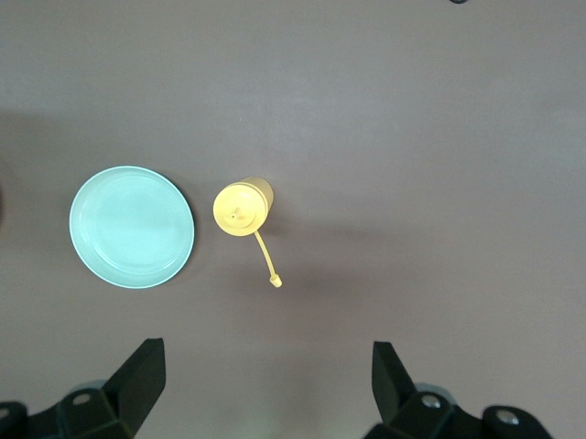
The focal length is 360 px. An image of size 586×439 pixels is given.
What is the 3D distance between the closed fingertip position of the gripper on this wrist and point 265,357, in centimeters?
49.2

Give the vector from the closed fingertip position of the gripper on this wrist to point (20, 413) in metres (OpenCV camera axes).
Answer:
(-0.087, 0.009, -0.039)

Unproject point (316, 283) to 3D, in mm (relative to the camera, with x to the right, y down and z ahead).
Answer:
(36, 105, 599)

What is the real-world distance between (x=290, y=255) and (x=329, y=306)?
0.111 meters

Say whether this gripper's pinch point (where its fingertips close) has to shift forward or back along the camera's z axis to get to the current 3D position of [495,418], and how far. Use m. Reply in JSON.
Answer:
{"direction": "back", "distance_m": 0.068}

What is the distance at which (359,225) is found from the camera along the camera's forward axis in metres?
0.584

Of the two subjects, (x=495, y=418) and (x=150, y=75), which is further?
(x=150, y=75)

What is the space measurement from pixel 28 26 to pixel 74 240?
1.092 ft

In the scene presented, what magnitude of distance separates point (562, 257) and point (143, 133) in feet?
2.372

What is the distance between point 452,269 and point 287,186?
0.312m

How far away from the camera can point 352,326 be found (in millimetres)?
611

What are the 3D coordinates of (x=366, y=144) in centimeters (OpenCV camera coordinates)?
(11.4, -12.1, 56.4)

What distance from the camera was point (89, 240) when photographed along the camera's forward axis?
57.0 centimetres

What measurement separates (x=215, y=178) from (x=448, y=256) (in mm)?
406

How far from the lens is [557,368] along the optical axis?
623mm

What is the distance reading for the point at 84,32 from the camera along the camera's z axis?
21.14 inches

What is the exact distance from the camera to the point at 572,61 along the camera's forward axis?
1.787 feet

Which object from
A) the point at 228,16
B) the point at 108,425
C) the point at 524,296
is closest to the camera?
the point at 108,425

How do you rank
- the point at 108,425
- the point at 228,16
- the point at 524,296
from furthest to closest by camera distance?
1. the point at 524,296
2. the point at 228,16
3. the point at 108,425

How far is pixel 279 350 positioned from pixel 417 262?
28.3 centimetres

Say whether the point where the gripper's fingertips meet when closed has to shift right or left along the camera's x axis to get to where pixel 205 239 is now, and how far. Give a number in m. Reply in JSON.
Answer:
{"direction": "left", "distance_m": 0.138}

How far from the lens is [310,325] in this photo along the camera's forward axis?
611mm

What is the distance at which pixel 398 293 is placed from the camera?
1.973ft

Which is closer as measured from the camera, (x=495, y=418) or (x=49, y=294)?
(x=495, y=418)

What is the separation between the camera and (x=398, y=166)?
569 millimetres

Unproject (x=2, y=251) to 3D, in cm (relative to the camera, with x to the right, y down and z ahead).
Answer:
(-49.3, 5.1, 59.1)

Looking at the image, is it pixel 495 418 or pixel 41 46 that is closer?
pixel 495 418
